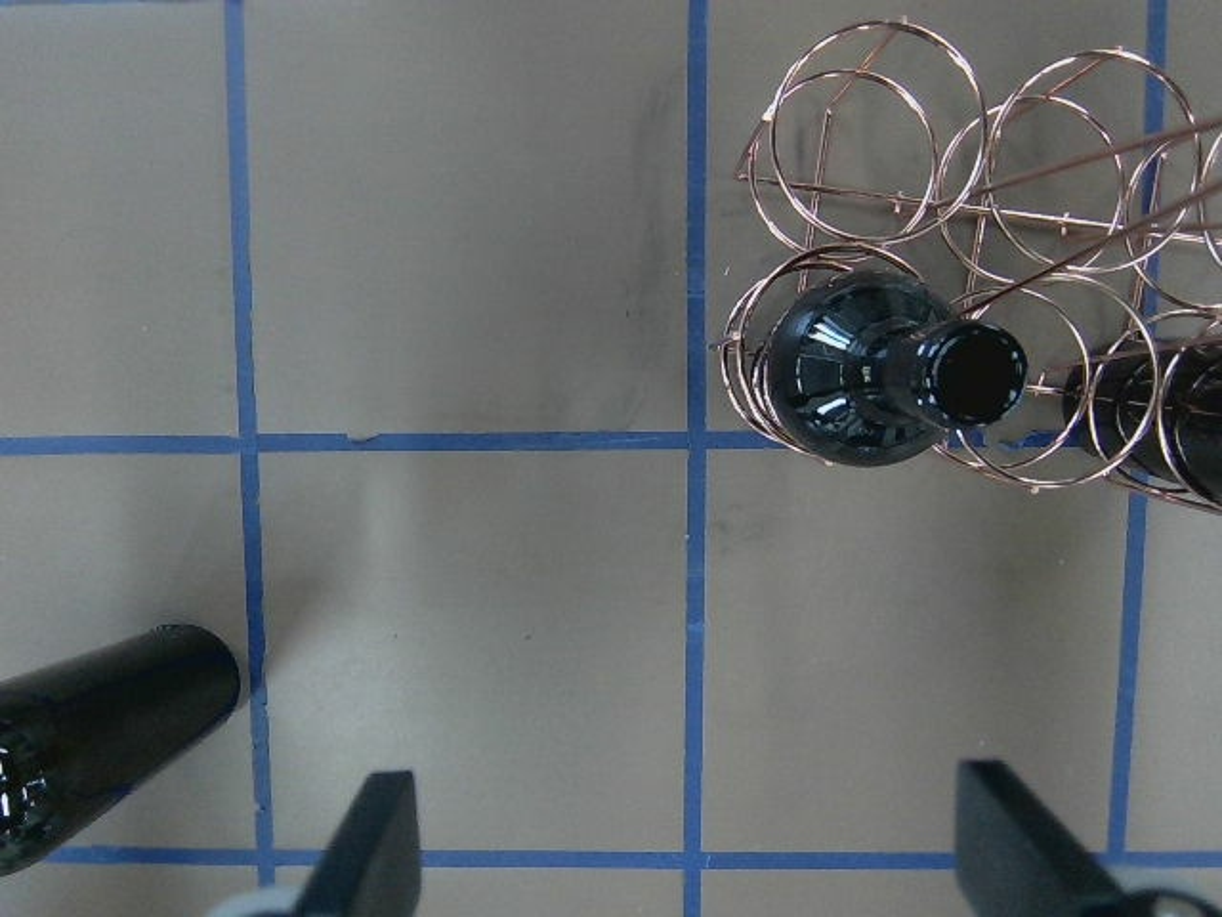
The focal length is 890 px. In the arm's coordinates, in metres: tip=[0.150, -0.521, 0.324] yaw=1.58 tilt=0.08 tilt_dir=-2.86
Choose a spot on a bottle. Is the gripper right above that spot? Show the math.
Bottle: at (96, 721)
Where the gripper would land: (652, 542)
Gap right in the picture ≈ -0.236 m
Gap up in the picture ≈ -0.054 m
Picture right, in the arm's axes = (cos(yaw), sin(yaw)) = (cos(1.58), sin(1.58)) = (-0.009, 1.000)
Picture up, in the arm's axes = (-sin(yaw), cos(yaw)) = (-1.000, -0.009)
Move = gap right × picture right + gap up × picture up = -0.236 × (-0.009, 1.000) + (-0.054) × (-1.000, -0.009) = (0.056, -0.236) m
Target = tip + move = (0.150, -0.521) + (0.056, -0.236) = (0.206, -0.757) m
Distance to move = √(0.056² + (-0.236)²) = 0.243 m
Lined up (within 0.02 m)? 0.243 ≥ 0.02, so no
